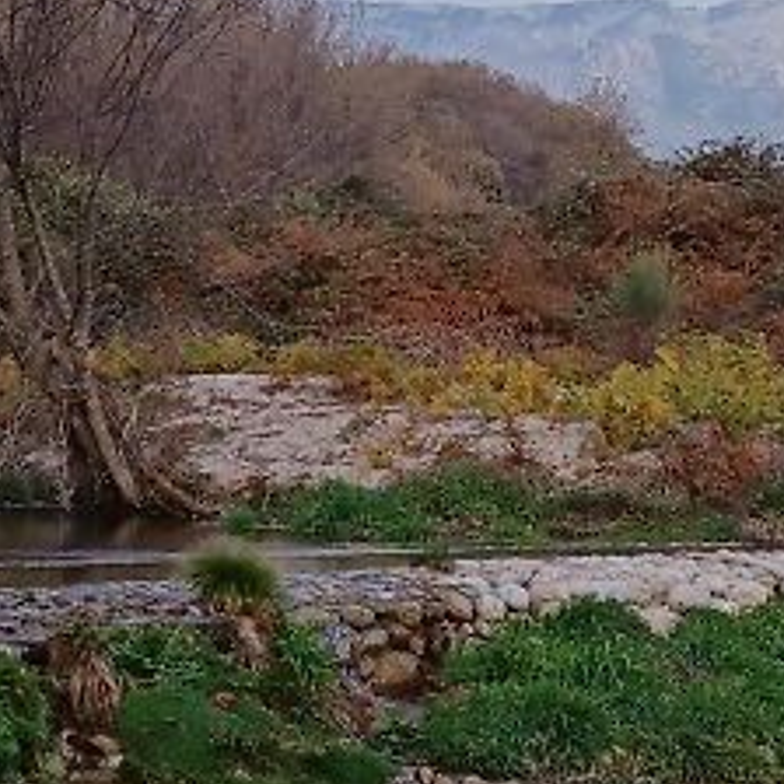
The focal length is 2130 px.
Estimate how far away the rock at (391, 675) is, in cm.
1340.6
